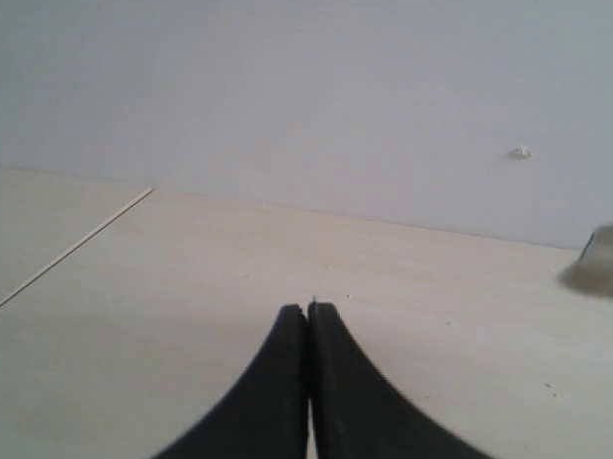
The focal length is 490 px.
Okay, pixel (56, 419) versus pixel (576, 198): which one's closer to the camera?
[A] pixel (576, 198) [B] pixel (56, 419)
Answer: [B] pixel (56, 419)
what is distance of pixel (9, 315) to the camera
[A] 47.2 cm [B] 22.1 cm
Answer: [A] 47.2 cm
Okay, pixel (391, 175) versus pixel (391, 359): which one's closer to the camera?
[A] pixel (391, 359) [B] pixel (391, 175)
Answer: [A] pixel (391, 359)
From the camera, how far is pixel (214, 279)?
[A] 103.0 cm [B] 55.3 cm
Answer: [B] 55.3 cm
